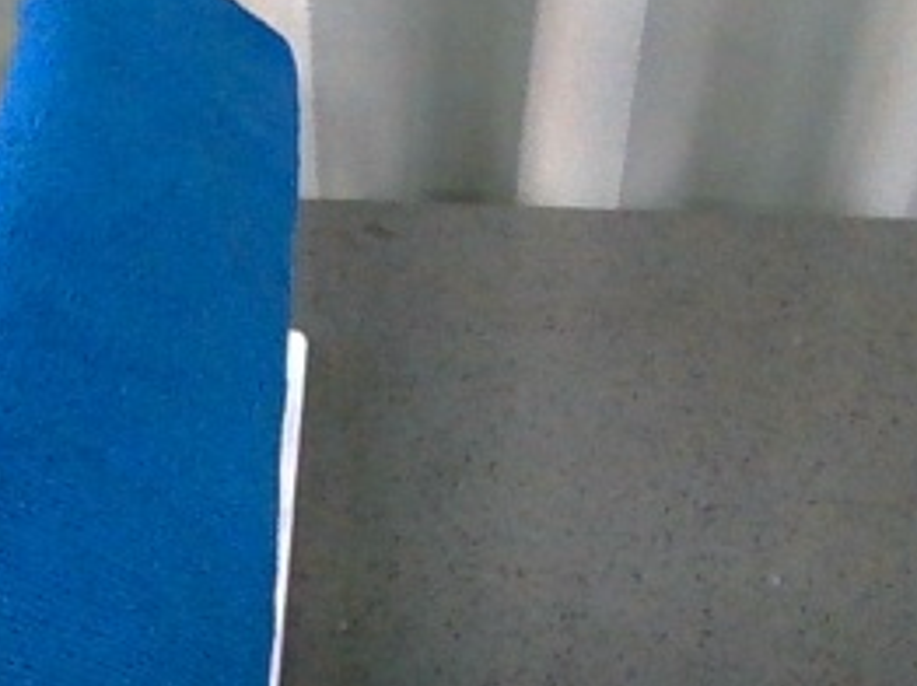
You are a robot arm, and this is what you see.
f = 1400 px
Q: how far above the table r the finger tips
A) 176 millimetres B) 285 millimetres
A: B
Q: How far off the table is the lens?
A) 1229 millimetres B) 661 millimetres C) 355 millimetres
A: C
